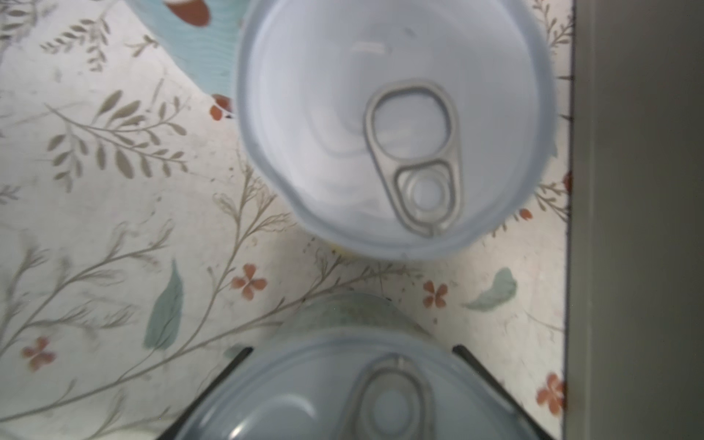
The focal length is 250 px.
does pixel 337,274 sit further than 0.046 m away from the lens
Return JSON. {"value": true}
From this vantage point, how far off is pixel 107,234 (m)? Return JSON. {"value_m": 0.11}
So how far away from us is pixel 561,249 in this picture (m)? Return JSON. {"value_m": 0.12}
how far away is pixel 67,349 from the camera in this shot
Use m. Return JSON. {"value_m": 0.10}
What's the camera depth reading for pixel 83,263 (m)? Return JSON. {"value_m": 0.11}
Tell me the distance from the viewpoint to pixel 634,334. Use m. Return JSON. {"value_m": 0.09}
